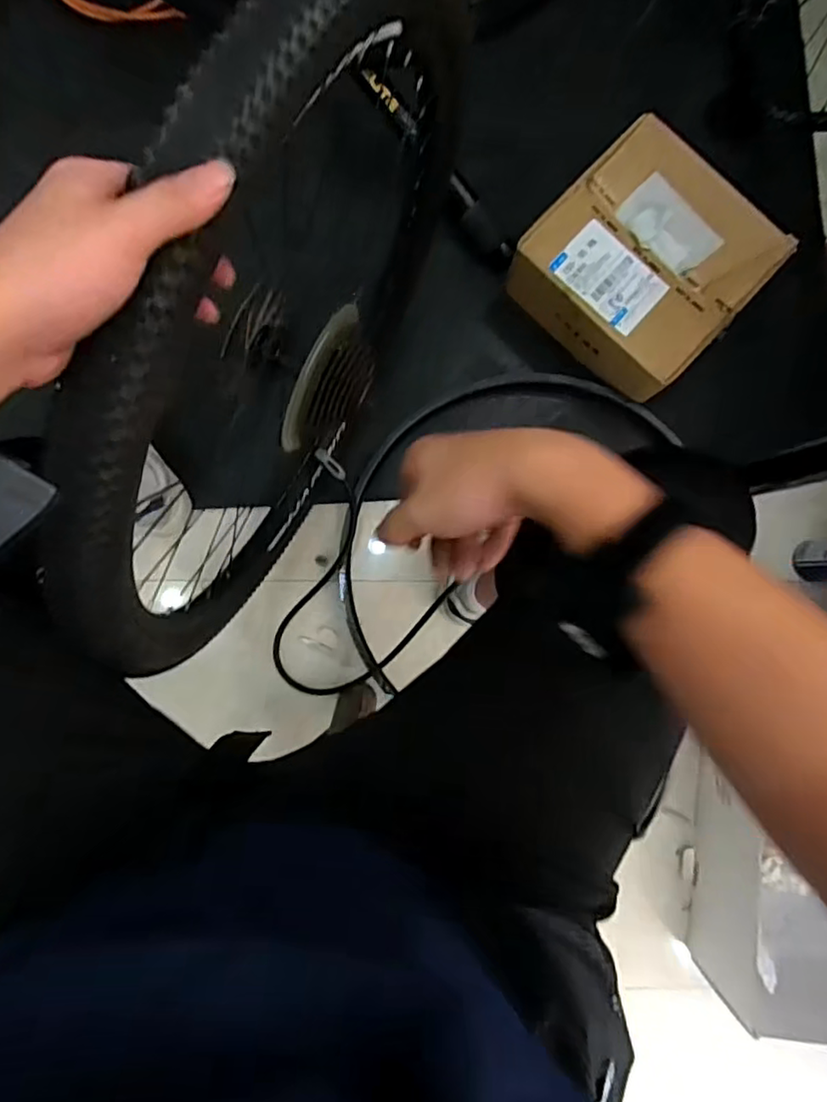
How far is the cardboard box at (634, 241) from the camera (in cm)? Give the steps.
Edge pixels: (720, 173), (563, 348)
Physical size: about 32.3 cm
Size in pixels = sqrt((720 - 563)^2 + (348 - 173)^2) = 235 px
Focal length: about 630 px
Depth = focal length * physical size / size in pixels = 630 * 32.3 / 235 = 86.6 cm
